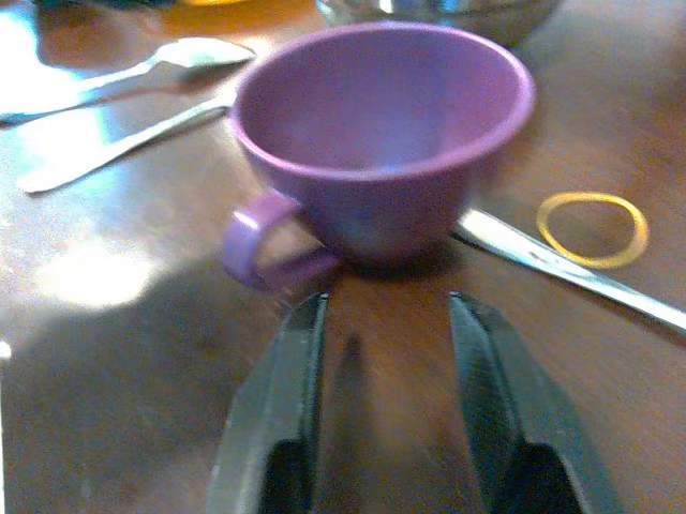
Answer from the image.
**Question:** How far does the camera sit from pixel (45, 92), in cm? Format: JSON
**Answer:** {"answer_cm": 29.7}

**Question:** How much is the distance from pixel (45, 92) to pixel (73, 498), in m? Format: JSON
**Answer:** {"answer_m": 0.280}

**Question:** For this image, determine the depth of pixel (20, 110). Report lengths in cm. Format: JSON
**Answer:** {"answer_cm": 28.1}

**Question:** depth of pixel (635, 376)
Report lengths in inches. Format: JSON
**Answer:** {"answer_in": 5.4}

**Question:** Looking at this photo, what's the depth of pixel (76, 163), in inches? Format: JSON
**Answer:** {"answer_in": 9.5}

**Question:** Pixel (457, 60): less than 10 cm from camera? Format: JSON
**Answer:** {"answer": false}

